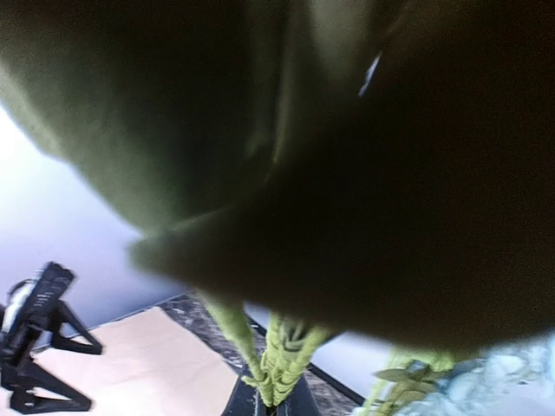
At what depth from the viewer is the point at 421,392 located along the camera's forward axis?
0.635 ft

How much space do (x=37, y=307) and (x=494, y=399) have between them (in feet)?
1.268

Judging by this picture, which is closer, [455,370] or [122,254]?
[455,370]

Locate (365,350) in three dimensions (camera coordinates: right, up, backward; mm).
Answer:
(184, -272, -505)

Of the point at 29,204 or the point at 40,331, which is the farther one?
the point at 29,204

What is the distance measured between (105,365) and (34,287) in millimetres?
415

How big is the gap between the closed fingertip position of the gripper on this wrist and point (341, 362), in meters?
0.554

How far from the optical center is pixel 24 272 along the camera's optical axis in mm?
480

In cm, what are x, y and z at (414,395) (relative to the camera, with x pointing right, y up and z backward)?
(12.4, -15.9, -19.7)

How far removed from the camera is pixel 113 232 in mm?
630

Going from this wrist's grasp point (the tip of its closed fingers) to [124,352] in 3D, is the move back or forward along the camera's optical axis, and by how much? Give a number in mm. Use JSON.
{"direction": "forward", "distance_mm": 446}

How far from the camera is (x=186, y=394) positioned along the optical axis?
18.93 inches

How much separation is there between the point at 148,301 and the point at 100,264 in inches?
7.78

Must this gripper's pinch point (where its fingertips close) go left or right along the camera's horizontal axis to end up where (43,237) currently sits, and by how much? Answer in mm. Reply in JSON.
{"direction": "left", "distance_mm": 479}

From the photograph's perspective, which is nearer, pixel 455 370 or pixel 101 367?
pixel 455 370

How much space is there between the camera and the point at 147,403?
44.4 centimetres

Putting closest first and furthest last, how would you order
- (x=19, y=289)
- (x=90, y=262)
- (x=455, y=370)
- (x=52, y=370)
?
(x=455, y=370) → (x=19, y=289) → (x=52, y=370) → (x=90, y=262)

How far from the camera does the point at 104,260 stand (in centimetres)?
62.9

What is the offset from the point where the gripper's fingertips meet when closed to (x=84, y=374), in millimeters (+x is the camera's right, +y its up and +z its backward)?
(-380, -290, -368)

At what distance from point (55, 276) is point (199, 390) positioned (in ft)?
1.356

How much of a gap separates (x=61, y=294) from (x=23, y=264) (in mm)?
429

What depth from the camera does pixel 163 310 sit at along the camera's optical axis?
0.703m

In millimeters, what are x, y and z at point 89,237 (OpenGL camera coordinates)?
(-407, -64, -585)

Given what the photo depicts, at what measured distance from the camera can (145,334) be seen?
603mm

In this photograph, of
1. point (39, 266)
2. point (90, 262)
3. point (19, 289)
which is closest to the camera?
point (19, 289)

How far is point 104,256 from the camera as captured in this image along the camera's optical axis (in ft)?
2.056

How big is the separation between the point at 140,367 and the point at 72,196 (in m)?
0.384
